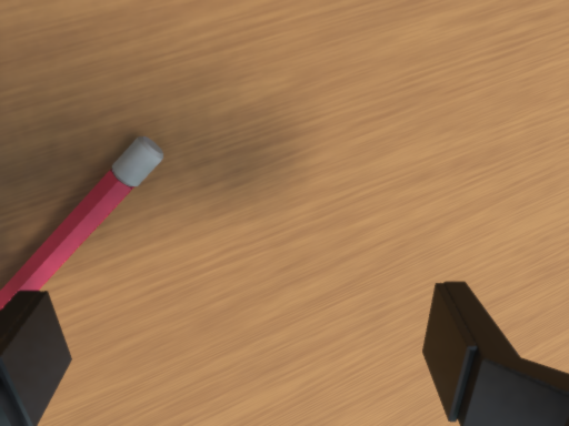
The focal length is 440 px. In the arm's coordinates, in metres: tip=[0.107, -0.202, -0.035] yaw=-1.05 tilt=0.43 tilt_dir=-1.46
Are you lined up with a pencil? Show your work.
Pencil: pixel (86, 216)
Where the gripper would land: (195, 211)
Gap right in the image ~ -0.031 m
Gap up in the image ~ 0.014 m
Image right, in the arm's axes = (cos(yaw), sin(yaw)) = (cos(-1.05), sin(-1.05)) = (0.498, -0.867)
Image up, in the arm's axes = (-sin(yaw), cos(yaw)) = (0.867, 0.498)
Move = gap right * image right + gap up * image up = -0.031 * (0.498, -0.867) + 0.014 * (0.867, 0.498) = (-0.003, 0.034) m
Goal = tip + move = (0.107, -0.202) + (-0.003, 0.034) = (0.104, -0.168) m
Distance to move = sqrt((-0.003)**2 + 0.034**2) = 0.034 m
Lined up (within 0.02 m)? 0.034 >= 0.02, so no
